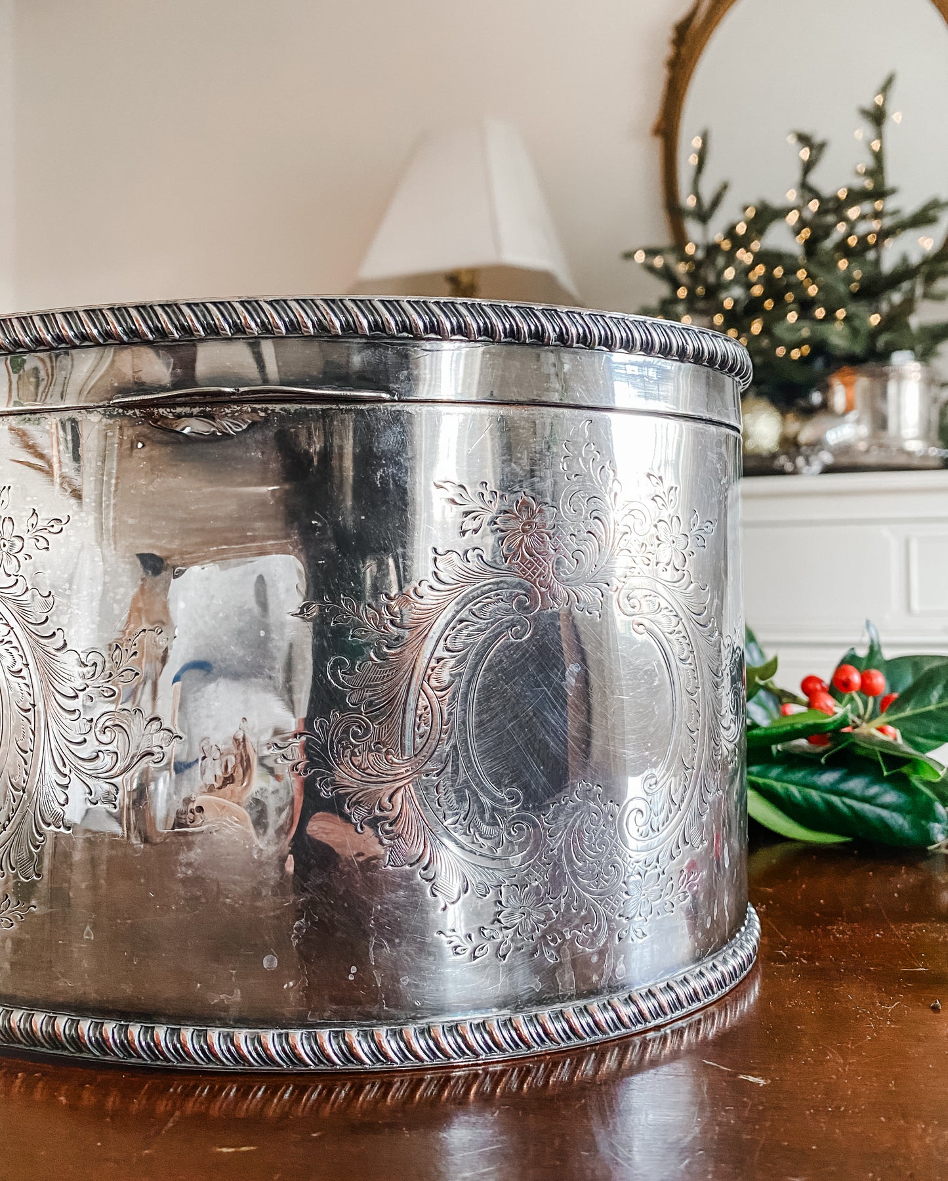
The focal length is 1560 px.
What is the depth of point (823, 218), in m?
2.34
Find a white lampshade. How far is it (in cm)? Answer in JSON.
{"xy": [468, 218], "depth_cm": 240.5}
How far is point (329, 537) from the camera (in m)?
0.60
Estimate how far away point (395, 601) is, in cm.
60.4
